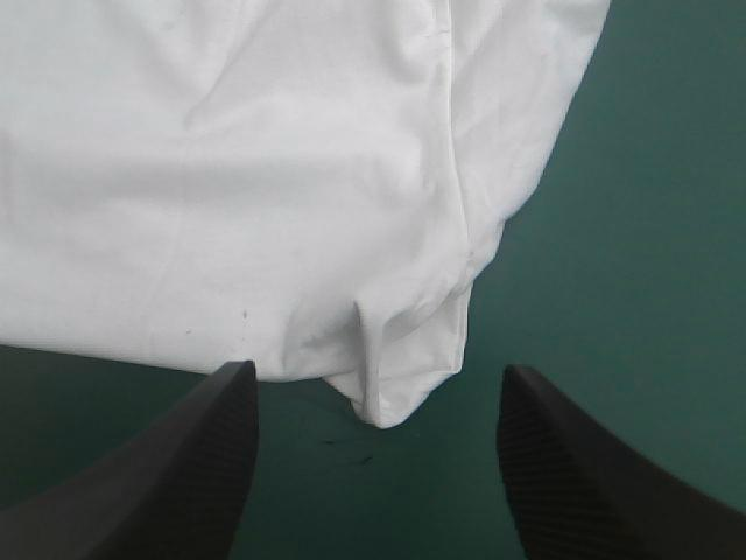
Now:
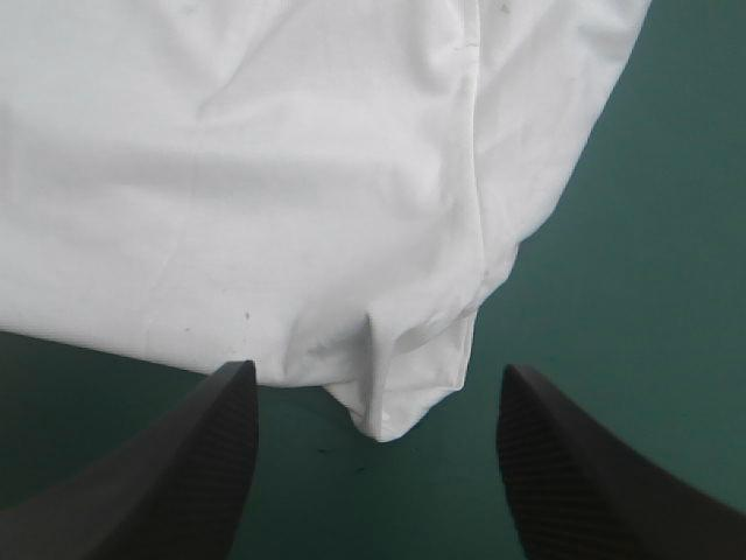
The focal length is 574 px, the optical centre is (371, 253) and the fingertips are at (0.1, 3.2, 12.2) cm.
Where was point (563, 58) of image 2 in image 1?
[534, 35]
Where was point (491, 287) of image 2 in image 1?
[477, 268]
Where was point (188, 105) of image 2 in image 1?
[174, 116]
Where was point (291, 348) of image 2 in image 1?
[288, 343]
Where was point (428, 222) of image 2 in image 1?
[411, 208]
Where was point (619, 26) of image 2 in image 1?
out of view
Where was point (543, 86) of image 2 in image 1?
[517, 64]
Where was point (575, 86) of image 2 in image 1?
[548, 61]
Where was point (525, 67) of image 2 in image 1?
[497, 47]
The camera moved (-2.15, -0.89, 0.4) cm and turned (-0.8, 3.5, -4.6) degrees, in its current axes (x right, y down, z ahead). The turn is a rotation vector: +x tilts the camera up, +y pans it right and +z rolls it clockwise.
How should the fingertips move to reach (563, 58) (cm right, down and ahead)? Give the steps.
Match in image 1: (534, 35)
Lens distortion: small
With the camera's turn undone = (534, 35) rotated by (0.8, -3.5, 4.6) degrees = (514, 42)
Shift in x = 514 - 563 = -49 px
Pixels from centre = 514 - 371 = 143 px
Depth = (focal length * move right - pixels from centre * move ahead) / shift = (574 * (-2.15) - 143 * 0.4) / (-49) = (-1234.1 - 57.2) / (-49) = -1291.3 / (-49) = 26.4 cm
Right of the camera: about 8.7 cm
Down from the camera: about -8.8 cm
Offset = (right, down, depth) - fingertips = (8.7, -8.8, 26.4) - (0.1, 3.2, 12.2) = (8.6, -12.0, 14.2) cm
Would the fingertips close on that exact spot? no
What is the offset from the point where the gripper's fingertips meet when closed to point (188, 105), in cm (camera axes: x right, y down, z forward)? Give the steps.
Match in image 1: (174, 116)
Lens distortion: small
With the camera's turn undone = (174, 116) rotated by (0.8, -3.5, 4.6) degrees = (146, 87)
Shift in x = 146 - 188 = -42 px
Pixels from centre = 146 - 371 = -225 px
Depth = (focal length * move right - pixels from centre * move ahead) / shift = (574 * (-2.15) - (-225) * 0.4) / (-42) = (-1234.1 - (-90)) / (-42) = -1144.1 / (-42) = 27.2 cm
Right of the camera = (x - centre x) * depth / focal length = (188 - 371) * 27.2 / 574 = -8.7 cm
Down from the camera = (y - centre y) * depth / focal length = (105 - 253) * 27.2 / 574 = -7.0 cm
Offset = (right, down, depth) - fingertips = (-8.7, -7.0, 27.2) - (0.1, 3.2, 12.2) = (-8.8, -10.2, 15.0) cm
Would the fingertips close on that exact spot? no
